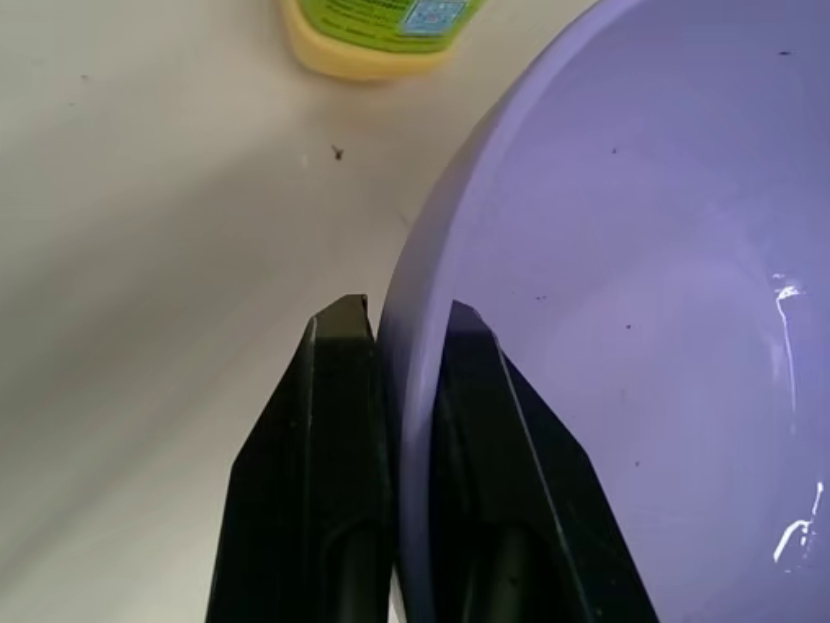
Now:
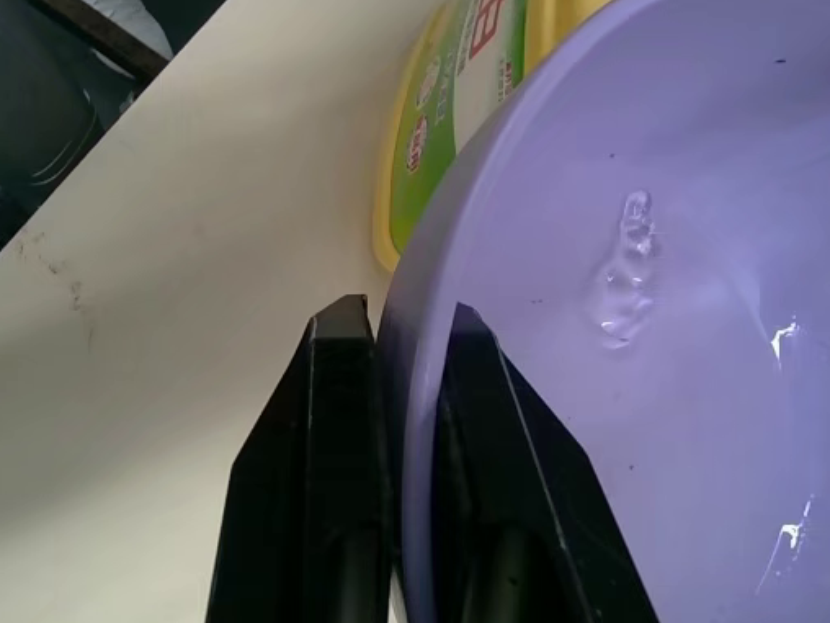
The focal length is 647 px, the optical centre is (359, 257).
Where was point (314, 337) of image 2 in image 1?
on the gripper
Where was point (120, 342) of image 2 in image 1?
[24, 218]
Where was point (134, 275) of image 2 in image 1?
[21, 141]
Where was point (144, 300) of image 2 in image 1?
[40, 166]
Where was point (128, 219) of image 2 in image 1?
out of view
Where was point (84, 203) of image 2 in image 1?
out of view
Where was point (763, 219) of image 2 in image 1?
out of view
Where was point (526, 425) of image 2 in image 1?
on the gripper
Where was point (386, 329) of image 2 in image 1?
on the gripper
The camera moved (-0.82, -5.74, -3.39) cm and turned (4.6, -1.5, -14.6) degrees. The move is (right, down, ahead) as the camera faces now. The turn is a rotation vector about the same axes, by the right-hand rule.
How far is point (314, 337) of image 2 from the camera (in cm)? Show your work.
Same point in image 1: it moves with the camera, so can't triangulate
Depth ~ 7.6 cm
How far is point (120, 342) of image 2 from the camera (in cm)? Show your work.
Same point in image 1: (24, 218)
Lens distortion: small
Without the rotation = (24, 218) rotated by (-4.6, 1.5, 14.6) degrees = (61, 190)
Shift in y = 190 - 342 = -152 px
Pixels from centre = 190 - 257 = -67 px
Depth = (focal length * move down - pixels from centre * move ahead) / shift = (647 * (-5.74) - (-67) * (-3.39)) / (-152) = (-3713.78 - 227.13) / (-152) = -3940.91 / (-152) = 25.9 cm
